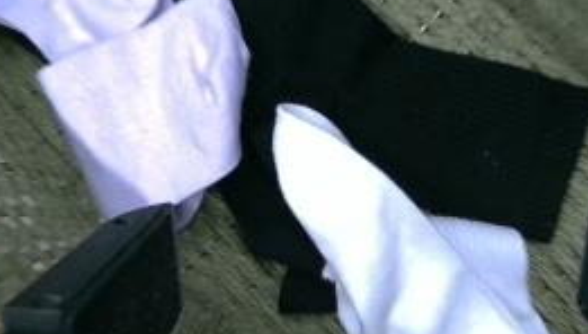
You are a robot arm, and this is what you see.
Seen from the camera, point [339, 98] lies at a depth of 0.226 meters.
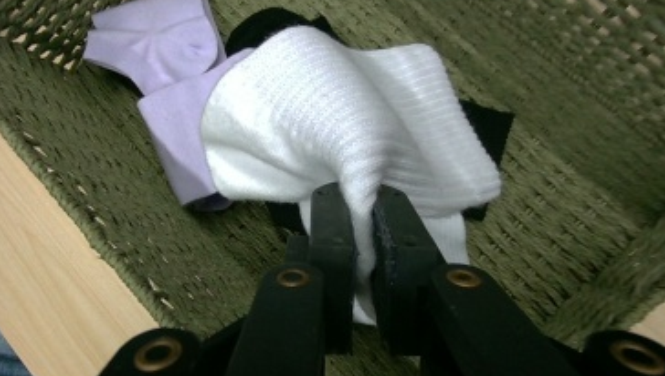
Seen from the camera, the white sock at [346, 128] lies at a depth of 0.108 meters.
